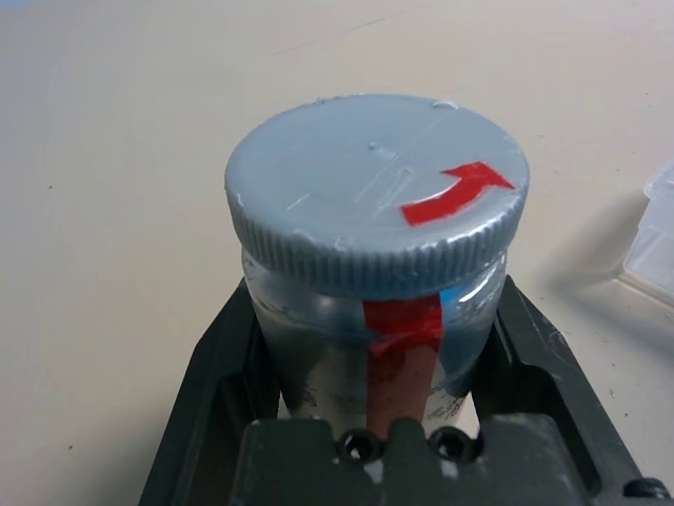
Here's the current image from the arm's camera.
- Where is the red arrow located with respect to the camera? Answer as x, y, z in centimeters, with axes x right, y down, z forward.
= (2.2, -1.3, 6.6)
